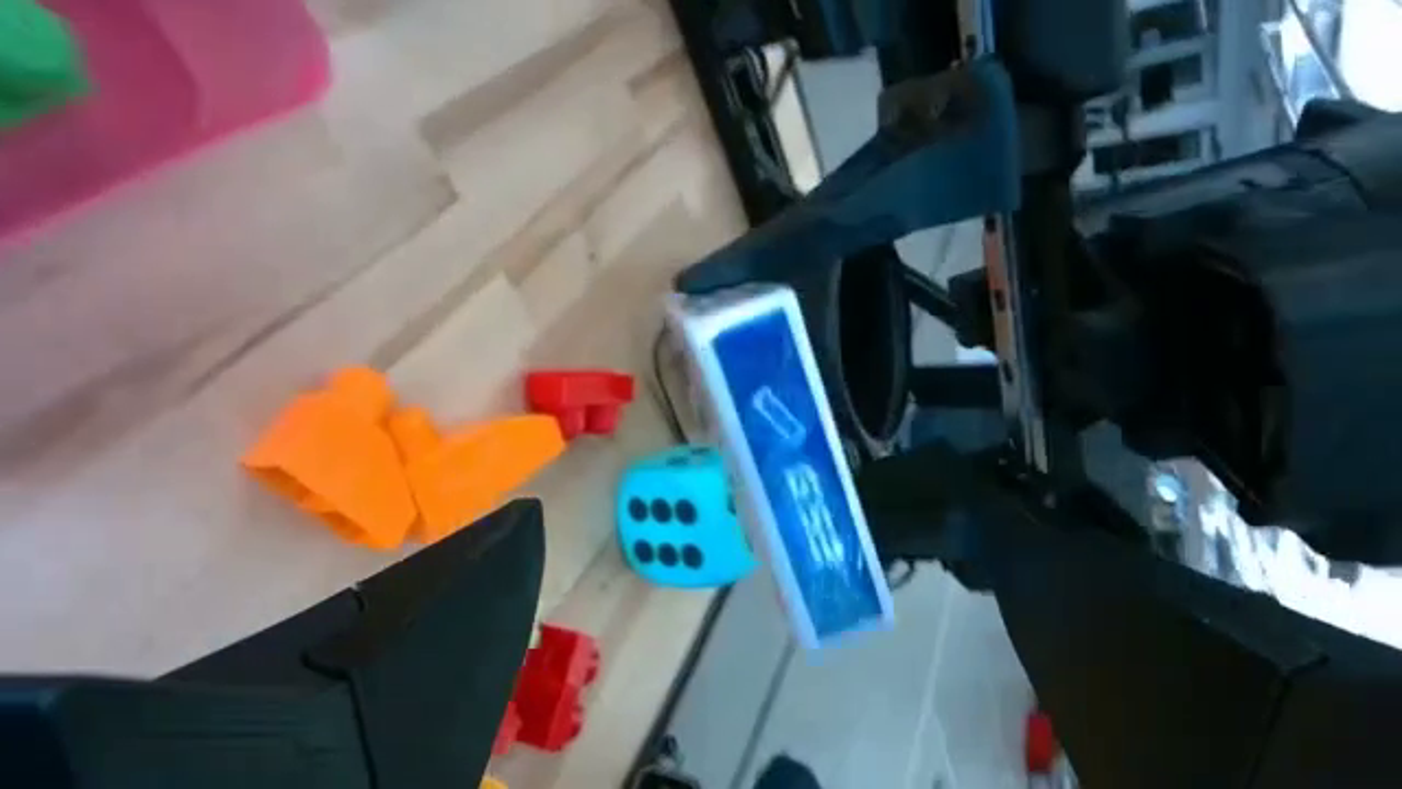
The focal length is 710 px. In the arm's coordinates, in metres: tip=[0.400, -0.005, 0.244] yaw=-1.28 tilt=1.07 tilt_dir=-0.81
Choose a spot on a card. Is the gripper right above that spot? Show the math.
Card: at (783, 500)
Going straight down, the gripper lands at: (113, 480)
Offset right in the image ≈ 0.014 m
Offset up in the image ≈ 0.003 m
Image right, in the arm's axes = (cos(yaw), sin(yaw)) = (cos(-1.28), sin(-1.28)) = (0.287, -0.958)
Image up, in the arm's axes = (-sin(yaw), cos(yaw)) = (0.958, 0.287)
Move = offset right × image right + offset up × image up = 0.014 × (0.287, -0.958) + 0.003 × (0.958, 0.287) = (0.007, -0.013) m
New position = tip + move = (0.400, -0.005) + (0.007, -0.013) = (0.407, -0.018) m
Distance to move = √(0.007² + (-0.013)²) = 0.015 m
Lined up (within 0.02 m)? 0.015 < 0.02, so yes
